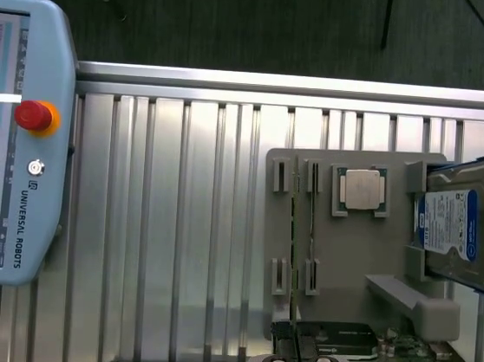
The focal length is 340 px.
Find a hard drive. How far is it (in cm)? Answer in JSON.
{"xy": [473, 216], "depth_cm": 27.7}
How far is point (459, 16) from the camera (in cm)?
129.8
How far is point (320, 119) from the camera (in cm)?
39.5
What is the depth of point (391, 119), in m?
0.403
